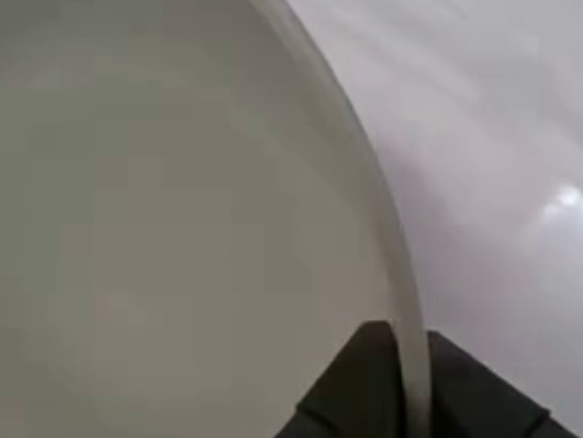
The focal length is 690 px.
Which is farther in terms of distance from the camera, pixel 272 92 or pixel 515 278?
pixel 515 278

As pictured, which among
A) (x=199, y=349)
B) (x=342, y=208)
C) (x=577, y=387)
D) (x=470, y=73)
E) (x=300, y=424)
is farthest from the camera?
(x=470, y=73)

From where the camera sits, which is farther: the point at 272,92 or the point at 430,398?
the point at 272,92

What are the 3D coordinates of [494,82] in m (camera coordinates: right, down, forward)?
(0.082, -0.055, 0.277)

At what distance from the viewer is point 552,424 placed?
68 mm

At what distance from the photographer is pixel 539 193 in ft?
0.857

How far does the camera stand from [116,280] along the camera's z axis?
0.487ft

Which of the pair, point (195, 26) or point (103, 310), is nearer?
point (195, 26)

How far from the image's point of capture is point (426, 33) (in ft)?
0.963

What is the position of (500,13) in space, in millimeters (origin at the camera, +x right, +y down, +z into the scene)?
(86, -84, 281)

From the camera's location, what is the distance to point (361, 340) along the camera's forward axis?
95 millimetres

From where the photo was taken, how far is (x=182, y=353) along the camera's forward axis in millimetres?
146

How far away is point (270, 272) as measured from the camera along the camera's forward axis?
13.5cm

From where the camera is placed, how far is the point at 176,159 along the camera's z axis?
139mm

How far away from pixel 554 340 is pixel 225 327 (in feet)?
0.512

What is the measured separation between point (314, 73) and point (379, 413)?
41mm

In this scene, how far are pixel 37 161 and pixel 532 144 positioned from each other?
189mm

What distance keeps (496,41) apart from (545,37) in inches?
0.76

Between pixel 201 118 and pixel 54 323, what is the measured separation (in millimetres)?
58

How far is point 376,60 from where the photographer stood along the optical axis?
301 mm

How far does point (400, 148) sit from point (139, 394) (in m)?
0.172

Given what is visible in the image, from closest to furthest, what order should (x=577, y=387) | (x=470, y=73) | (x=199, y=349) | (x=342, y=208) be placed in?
(x=342, y=208)
(x=199, y=349)
(x=577, y=387)
(x=470, y=73)

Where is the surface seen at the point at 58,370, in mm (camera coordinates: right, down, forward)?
(-51, 34, 156)
